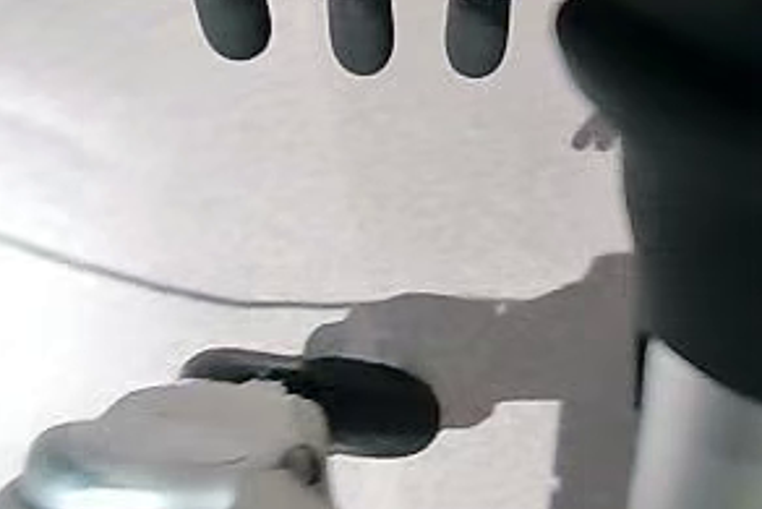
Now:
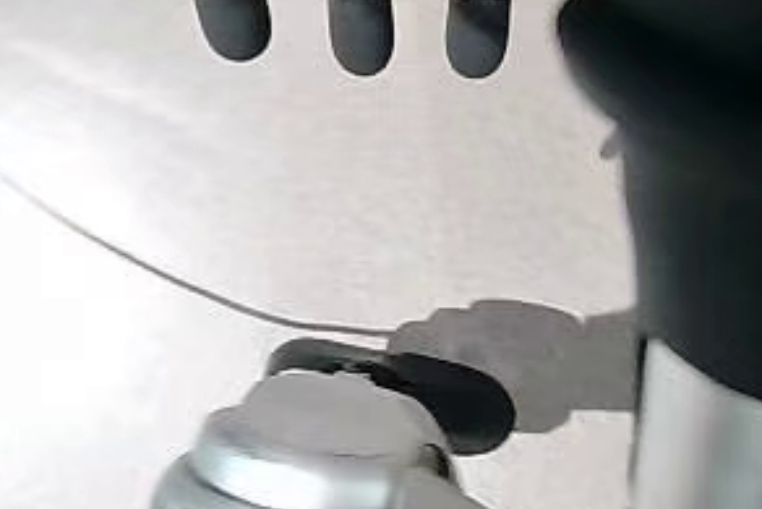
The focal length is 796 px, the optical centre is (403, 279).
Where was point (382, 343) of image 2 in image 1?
[298, 347]
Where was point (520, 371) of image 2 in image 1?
[443, 367]
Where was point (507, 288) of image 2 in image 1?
[426, 283]
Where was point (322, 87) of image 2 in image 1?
[222, 91]
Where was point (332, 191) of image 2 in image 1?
[237, 196]
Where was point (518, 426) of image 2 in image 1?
[444, 424]
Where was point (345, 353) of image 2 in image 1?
[259, 361]
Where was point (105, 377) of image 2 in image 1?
[6, 404]
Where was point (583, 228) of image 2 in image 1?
[497, 218]
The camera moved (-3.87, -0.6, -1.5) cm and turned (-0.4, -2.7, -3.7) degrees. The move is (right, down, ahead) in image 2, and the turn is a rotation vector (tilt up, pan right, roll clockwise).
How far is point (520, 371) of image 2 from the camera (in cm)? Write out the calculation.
Same point in image 1: (443, 367)
Lens distortion: small
Without the rotation = (443, 367) rotated by (0.4, 2.7, 3.7) degrees = (475, 365)
Disparity in x = 475 − 520 = -45 px
Pixels from centre = 475 − 403 = 72 px
Depth = (focal length × move right − pixels from centre × move ahead) ÷ disparity = (796 × (-3.87) − 72 × (-1.5)) ÷ (-45) = (-3080.52 − (-108)) ÷ (-45) = -2972.52 ÷ (-45) = 66.1 cm
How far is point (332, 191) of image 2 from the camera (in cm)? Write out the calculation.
Same point in image 1: (237, 196)
Lens distortion: small
Without the rotation = (237, 196) rotated by (0.4, 2.7, 3.7) degrees = (281, 182)
Disparity in x = 281 − 332 = -51 px
Pixels from centre = 281 − 403 = -122 px
Depth = (focal length × move right − pixels from centre × move ahead) ÷ disparity = (796 × (-3.87) − (-122) × (-1.5)) ÷ (-51) = (-3080.52 − 183) ÷ (-51) = -3263.52 ÷ (-51) = 64.0 cm
